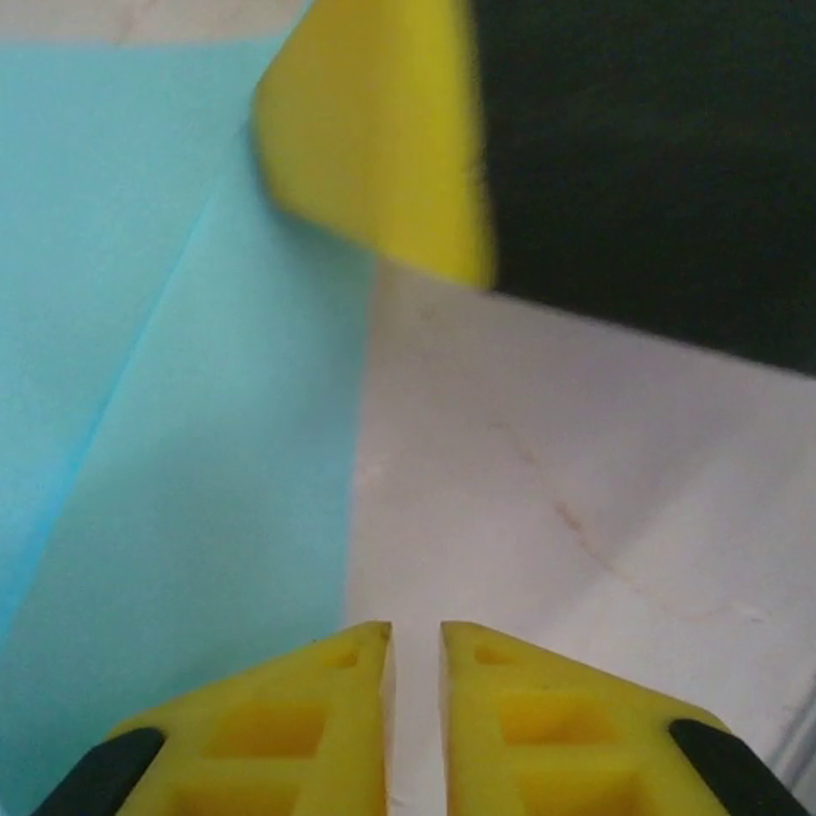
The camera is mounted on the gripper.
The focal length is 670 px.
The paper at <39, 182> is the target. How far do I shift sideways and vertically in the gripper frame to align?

left: 4.2 centimeters, up: 6.2 centimeters

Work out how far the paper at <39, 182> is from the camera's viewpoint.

7.4 centimeters

